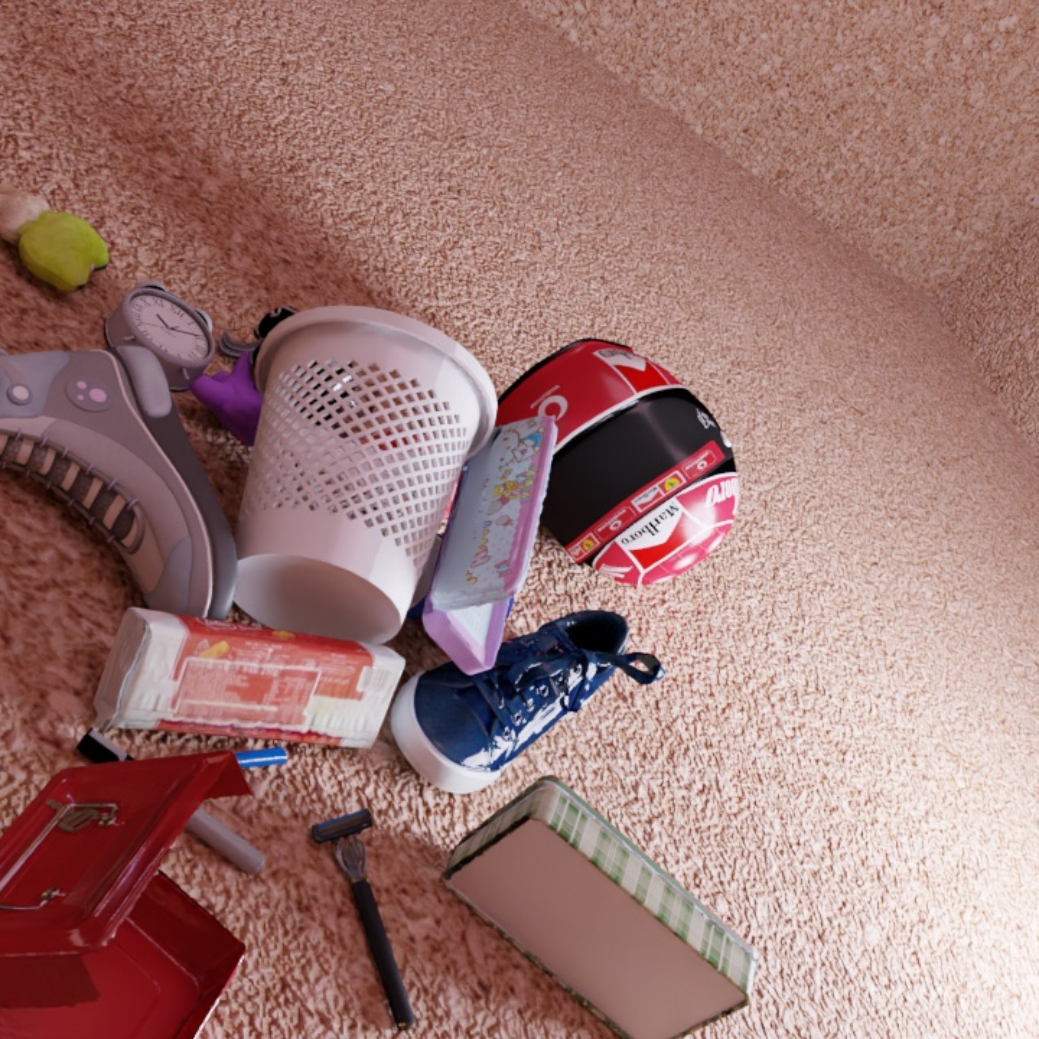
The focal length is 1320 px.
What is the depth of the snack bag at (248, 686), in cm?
90.5
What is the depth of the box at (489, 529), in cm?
104.8
